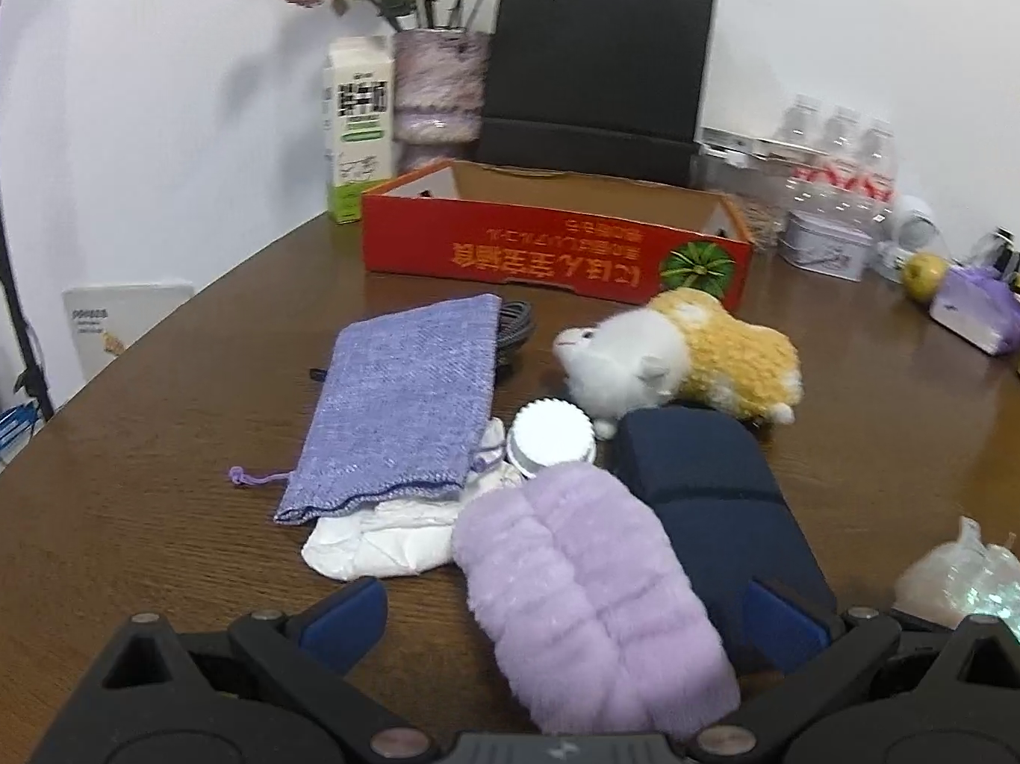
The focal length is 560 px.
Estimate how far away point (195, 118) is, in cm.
63.0
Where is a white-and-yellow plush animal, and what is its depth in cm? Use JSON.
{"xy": [670, 348], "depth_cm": 27.8}
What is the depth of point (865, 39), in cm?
52.8
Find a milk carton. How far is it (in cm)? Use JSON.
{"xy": [358, 72], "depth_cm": 48.7}
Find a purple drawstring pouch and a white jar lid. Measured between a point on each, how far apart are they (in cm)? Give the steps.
Purple drawstring pouch: pixel (400, 419), depth ≈ 24.1 cm
White jar lid: pixel (549, 433), depth ≈ 24.4 cm
Gap in the image plane ≈ 6.7 cm
Depth gap = 24.4 - 24.1 = 0.3 cm
Distance = √(gap in the image plane² + depth gap²) = √(6.7² + 0.3²) = 6.7 cm
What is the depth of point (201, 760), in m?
0.047
